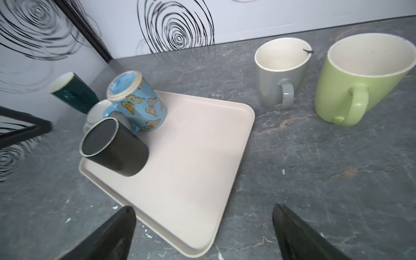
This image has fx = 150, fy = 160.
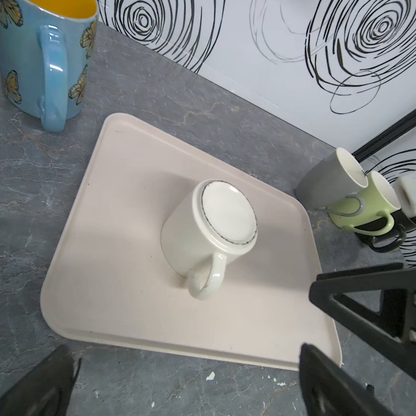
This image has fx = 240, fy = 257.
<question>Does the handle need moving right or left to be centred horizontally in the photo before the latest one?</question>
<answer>left</answer>
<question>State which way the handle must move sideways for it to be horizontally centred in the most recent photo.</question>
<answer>right</answer>
